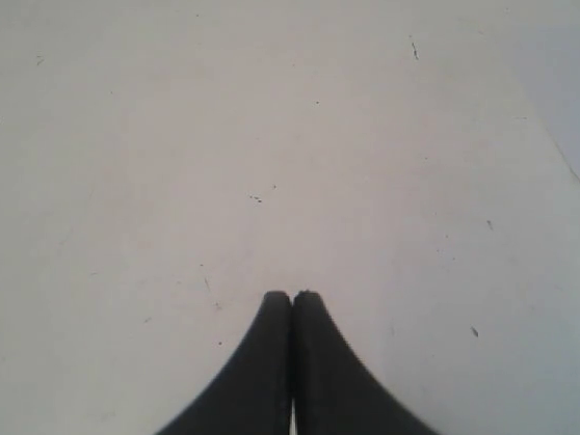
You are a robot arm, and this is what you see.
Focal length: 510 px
Input: Which one is deeper in the image, the surface at <16, 407> or the surface at <347, 132>?
Output: The surface at <347, 132>.
Input: Which one is deeper in the image, the surface at <22, 249> or the surface at <5, 157>?
Output: The surface at <5, 157>.
Input: Which one is deeper in the image, the surface at <411, 116> or the surface at <352, 194>?
Output: The surface at <411, 116>.
Input: Tell me the distance between the camera and the surface at <90, 218>. Round it.
Output: ~31 centimetres.
Input: In three-dimensional space, how far apart are the surface at <90, 218> and the surface at <22, 249>? Round it.
Output: ~4 centimetres.
